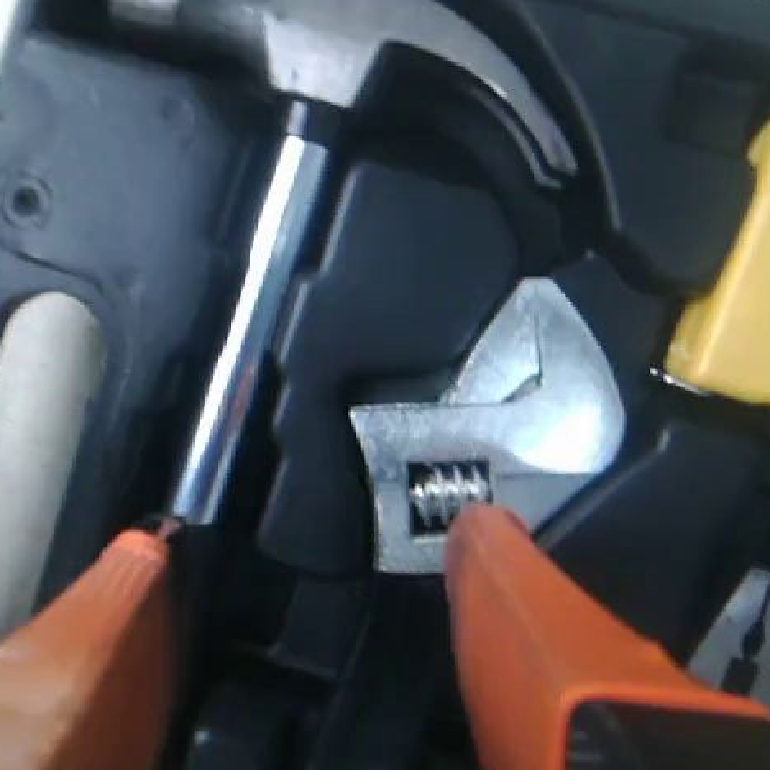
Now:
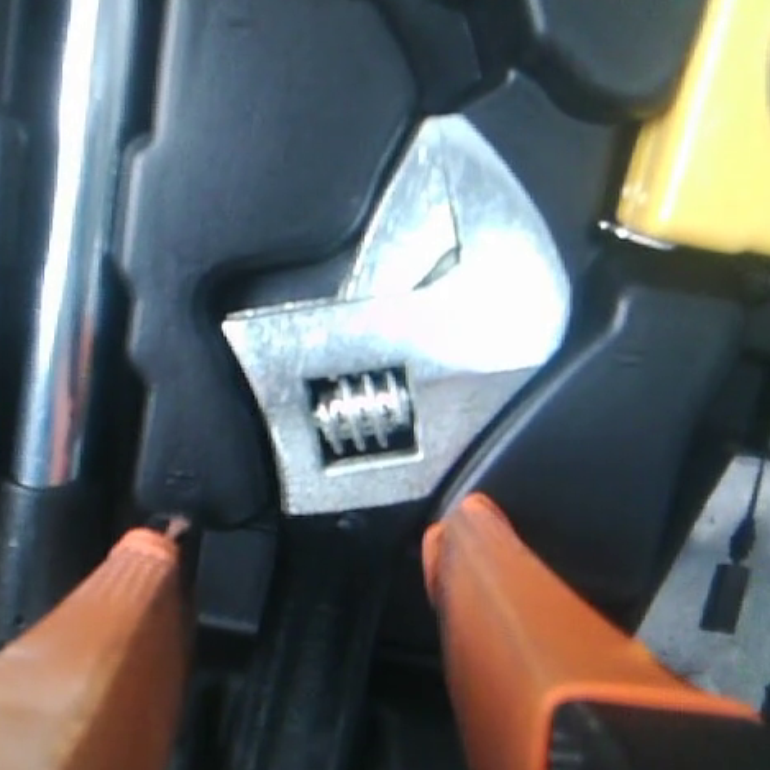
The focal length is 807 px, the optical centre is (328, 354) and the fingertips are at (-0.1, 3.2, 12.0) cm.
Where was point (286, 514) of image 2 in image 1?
[376, 571]
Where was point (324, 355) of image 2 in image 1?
[426, 445]
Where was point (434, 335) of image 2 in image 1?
[515, 439]
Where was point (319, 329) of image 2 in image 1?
[424, 424]
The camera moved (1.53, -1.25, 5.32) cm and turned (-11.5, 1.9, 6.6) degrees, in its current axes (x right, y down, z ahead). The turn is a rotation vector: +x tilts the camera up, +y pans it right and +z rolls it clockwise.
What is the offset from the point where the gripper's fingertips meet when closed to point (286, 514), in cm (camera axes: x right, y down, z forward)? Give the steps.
Match in image 1: (376, 571)
Lens distortion: small
Corrected for the turn = (376, 571) rotated by (11.5, -1.9, -6.6) degrees = (363, 399)
Disparity in y = 399 − 514 = -115 px
Pixels from centre = 399 − 354 = 45 px
Depth = (focal length × move down − pixels from centre × move ahead) ÷ disparity = (807 × (-1.25) − 45 × 5.32) ÷ (-115) = (-1008.75 − 239.4) ÷ (-115) = -1248.15 ÷ (-115) = 10.9 cm
Right of the camera = (x − centre x) × depth ÷ focal length = (286 − 328) × 10.9 ÷ 807 = -0.6 cm
Down from the camera = (y − centre y) × depth ÷ focal length = (514 − 354) × 10.9 ÷ 807 = 2.2 cm
Offset = (right, down, depth) − fingertips = (-0.6, 2.2, 10.9) − (-0.1, 3.2, 12.0) = (-0.5, -1.0, -1.1) cm
If I closed now, would that point be between the fingertips? maybe
